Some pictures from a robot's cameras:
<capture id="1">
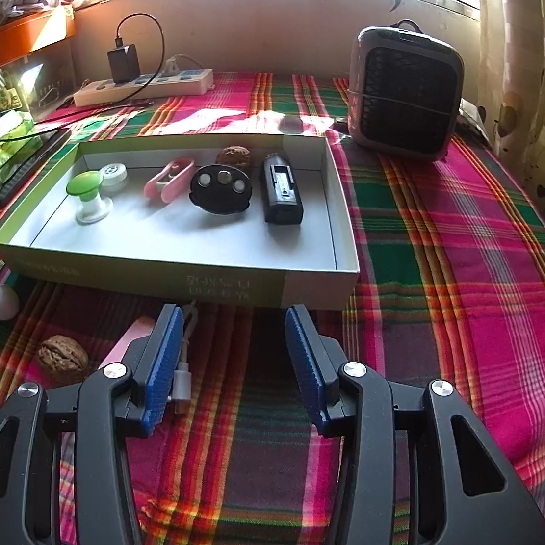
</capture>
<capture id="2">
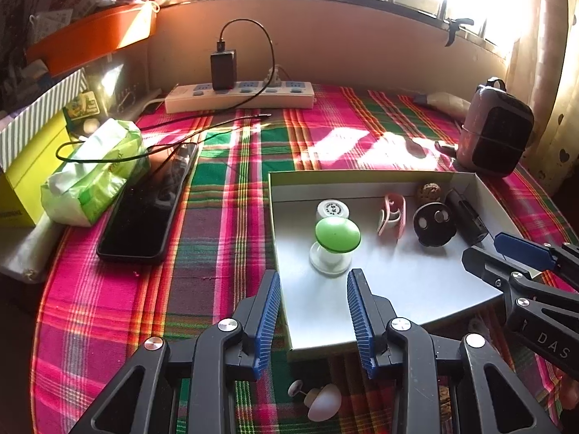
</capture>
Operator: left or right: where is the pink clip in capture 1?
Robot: left
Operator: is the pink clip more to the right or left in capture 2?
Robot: right
